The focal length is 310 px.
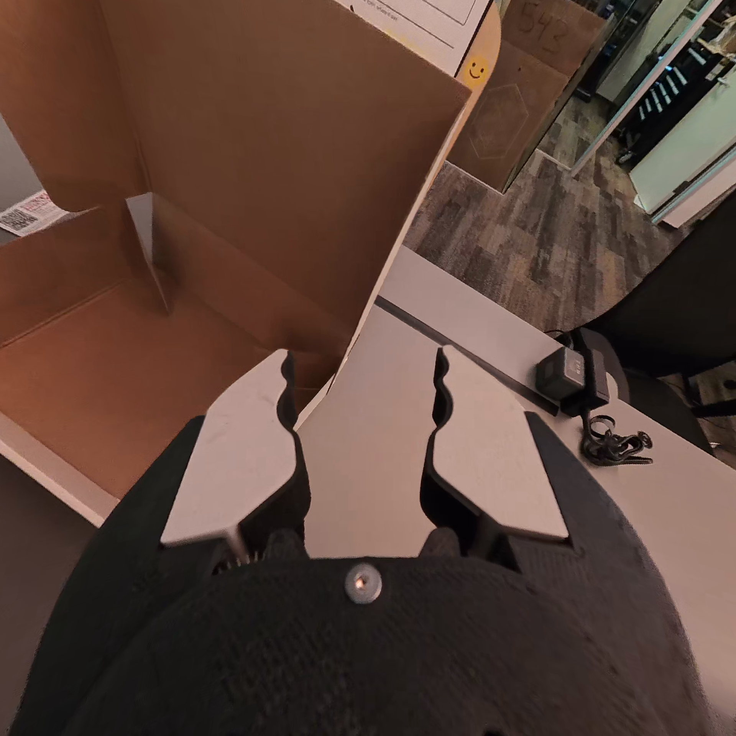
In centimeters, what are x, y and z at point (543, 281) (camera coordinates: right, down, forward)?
(115.3, -56.6, 203.0)

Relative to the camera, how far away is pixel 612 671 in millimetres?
41

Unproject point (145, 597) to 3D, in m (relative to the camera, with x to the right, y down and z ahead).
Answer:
(-0.038, 0.039, 0.052)

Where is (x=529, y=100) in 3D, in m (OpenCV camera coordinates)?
(1.050, -1.741, 2.007)

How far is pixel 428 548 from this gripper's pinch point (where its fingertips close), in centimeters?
9.7

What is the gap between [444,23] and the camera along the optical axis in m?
0.31

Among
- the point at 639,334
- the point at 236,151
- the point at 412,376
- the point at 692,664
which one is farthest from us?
the point at 639,334

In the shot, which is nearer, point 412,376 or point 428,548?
point 428,548

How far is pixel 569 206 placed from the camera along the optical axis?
108.44 inches

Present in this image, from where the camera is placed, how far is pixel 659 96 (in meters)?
3.45

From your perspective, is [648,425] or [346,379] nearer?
[346,379]

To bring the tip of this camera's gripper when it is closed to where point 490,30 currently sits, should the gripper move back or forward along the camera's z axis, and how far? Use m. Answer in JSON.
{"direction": "forward", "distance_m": 0.163}

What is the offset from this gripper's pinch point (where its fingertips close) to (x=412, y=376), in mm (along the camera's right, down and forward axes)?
(69, 20, 333)

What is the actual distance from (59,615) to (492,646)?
68 mm

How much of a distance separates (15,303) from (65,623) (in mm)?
426

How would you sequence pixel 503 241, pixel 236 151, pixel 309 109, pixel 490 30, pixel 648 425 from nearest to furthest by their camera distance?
pixel 309 109
pixel 236 151
pixel 490 30
pixel 648 425
pixel 503 241

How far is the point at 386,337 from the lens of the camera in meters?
0.50

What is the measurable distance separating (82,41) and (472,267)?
1.88m

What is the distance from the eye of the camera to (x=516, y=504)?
66 mm

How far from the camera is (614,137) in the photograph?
4097mm

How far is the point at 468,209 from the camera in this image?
220.5 cm

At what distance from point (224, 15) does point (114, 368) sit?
341 mm

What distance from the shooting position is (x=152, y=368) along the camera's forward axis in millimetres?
368

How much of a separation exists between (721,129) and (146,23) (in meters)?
4.65

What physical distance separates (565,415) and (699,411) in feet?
3.04

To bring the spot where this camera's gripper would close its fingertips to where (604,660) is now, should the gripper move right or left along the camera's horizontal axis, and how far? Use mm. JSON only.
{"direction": "right", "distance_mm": 33}
